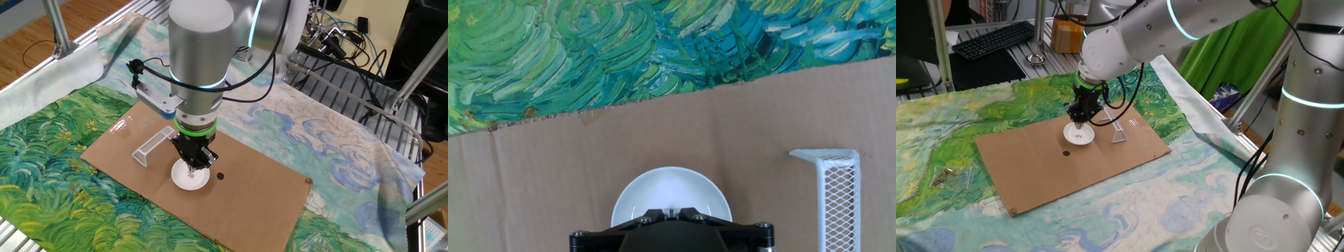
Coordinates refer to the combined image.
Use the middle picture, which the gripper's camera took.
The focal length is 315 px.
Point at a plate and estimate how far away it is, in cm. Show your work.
Position in the image: (672, 192)
Endpoints: (619, 197), (722, 192)
Apparent size = √((722 − 619)² + (197 − 192)²) = 103 px
Actual size ≈ 8.8 cm
Depth = focal length × actual size ÷ apparent size = 315 × 8.8 ÷ 103 = 26.9 cm
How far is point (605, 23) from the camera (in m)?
0.29
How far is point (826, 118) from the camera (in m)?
0.28
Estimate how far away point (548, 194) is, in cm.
29.2
